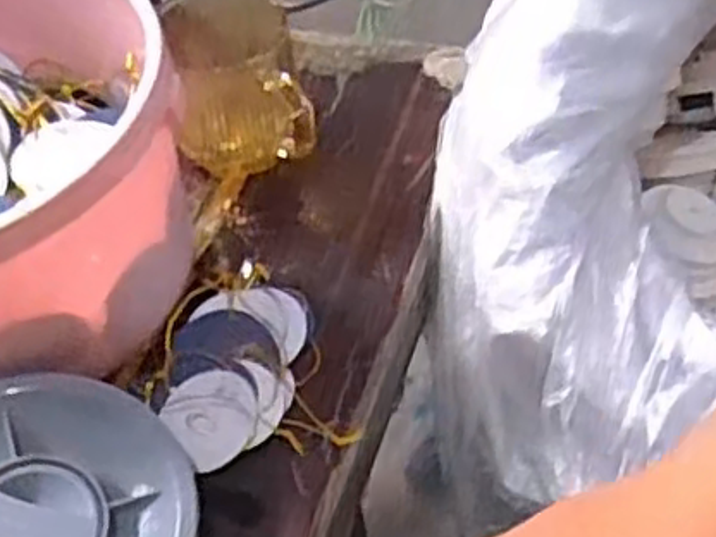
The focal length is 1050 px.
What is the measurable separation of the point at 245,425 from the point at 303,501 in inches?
1.84

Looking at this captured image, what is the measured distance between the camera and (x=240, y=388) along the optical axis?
50.7cm

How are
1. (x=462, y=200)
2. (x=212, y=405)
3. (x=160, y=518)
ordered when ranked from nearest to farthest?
(x=160, y=518)
(x=212, y=405)
(x=462, y=200)

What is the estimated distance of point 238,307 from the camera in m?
0.54

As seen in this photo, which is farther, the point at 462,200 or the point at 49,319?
the point at 462,200

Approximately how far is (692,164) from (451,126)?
179 millimetres

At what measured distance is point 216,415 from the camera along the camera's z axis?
502 millimetres

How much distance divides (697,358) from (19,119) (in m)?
0.37

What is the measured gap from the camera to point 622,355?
51.6cm

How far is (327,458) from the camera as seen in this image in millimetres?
491

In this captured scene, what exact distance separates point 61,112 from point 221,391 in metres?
0.18

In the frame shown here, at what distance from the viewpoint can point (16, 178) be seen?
543 millimetres

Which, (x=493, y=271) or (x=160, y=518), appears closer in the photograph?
(x=160, y=518)

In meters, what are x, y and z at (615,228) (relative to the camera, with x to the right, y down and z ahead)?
(0.131, -0.020, 0.529)

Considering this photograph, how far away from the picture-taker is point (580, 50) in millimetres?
512

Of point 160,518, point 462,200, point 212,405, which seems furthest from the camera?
point 462,200

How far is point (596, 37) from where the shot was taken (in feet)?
1.71

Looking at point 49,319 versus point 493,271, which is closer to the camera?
point 49,319

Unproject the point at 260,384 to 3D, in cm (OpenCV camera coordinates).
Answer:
(-4.7, 5.7, 50.9)

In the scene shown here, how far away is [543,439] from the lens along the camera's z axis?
0.55 metres

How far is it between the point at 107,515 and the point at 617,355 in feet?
0.83

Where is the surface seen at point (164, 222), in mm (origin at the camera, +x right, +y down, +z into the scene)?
(-93, -21, 514)

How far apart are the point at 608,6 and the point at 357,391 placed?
0.23m
